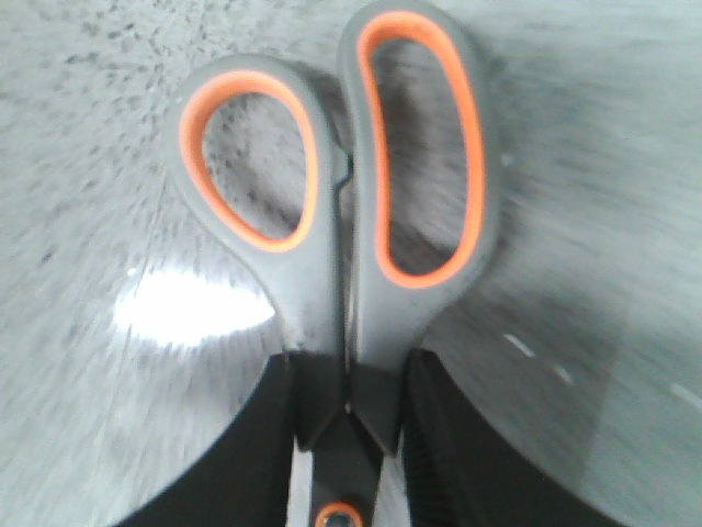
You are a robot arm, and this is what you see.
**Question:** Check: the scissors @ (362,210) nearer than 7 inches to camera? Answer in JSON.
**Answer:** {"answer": true}

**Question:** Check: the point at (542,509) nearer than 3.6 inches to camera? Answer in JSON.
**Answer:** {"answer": true}

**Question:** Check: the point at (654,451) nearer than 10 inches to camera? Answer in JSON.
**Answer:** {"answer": true}

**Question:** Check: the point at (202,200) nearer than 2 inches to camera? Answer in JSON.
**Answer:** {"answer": false}

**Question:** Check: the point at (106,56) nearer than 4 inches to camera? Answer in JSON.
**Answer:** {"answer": false}

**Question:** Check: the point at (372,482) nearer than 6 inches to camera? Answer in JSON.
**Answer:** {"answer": true}

